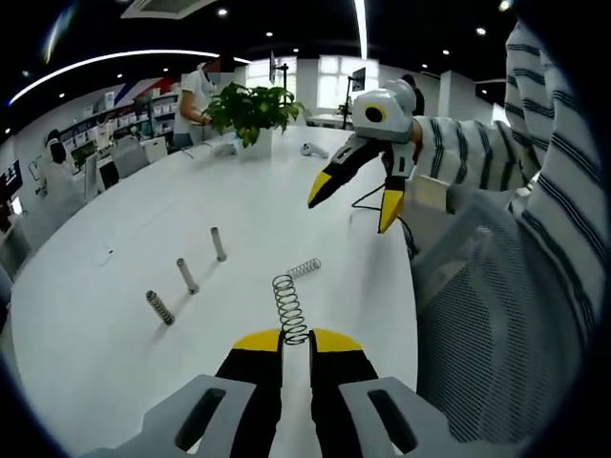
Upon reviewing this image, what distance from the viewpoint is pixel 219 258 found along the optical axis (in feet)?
1.010

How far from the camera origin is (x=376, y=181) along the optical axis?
1.996 feet

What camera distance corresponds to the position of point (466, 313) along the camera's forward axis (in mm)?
181

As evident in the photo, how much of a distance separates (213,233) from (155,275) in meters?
0.136

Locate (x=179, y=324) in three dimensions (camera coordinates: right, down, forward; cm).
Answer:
(-15.7, 11.3, 21.1)

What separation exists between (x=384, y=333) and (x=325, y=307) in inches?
3.32

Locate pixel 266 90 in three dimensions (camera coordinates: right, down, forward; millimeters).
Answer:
(-129, -562, 612)

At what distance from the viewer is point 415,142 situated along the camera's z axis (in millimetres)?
245

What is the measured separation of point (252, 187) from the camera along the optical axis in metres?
0.540

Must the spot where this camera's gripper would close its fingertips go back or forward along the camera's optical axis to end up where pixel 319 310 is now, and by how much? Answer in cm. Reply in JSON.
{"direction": "forward", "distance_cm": 12.9}

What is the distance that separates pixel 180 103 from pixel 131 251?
128.6 centimetres

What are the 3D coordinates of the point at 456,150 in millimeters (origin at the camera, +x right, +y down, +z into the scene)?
(248, -140, 228)

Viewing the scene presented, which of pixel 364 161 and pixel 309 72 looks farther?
pixel 309 72

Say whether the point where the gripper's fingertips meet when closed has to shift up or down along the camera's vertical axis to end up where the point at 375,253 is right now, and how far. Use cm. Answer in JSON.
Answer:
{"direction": "up", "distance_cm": 3.2}

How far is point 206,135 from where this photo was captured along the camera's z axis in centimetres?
128.3

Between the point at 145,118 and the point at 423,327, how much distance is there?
5107mm

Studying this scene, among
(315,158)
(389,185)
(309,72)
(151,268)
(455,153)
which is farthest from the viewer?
(309,72)

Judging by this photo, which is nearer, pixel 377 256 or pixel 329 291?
pixel 329 291

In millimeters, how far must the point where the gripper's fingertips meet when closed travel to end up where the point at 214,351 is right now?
146

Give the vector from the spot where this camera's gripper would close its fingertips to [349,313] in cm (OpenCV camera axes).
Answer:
(5.9, 3.8, 12.5)

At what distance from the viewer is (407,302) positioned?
9.83 inches

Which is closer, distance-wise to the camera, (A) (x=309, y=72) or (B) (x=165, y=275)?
(B) (x=165, y=275)

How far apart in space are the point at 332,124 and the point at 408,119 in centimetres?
348.0

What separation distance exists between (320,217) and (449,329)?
32.1 cm

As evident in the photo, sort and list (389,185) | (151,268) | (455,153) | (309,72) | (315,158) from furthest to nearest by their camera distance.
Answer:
1. (309,72)
2. (315,158)
3. (151,268)
4. (455,153)
5. (389,185)

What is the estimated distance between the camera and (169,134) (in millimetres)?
3616

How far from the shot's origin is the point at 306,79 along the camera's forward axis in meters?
4.468
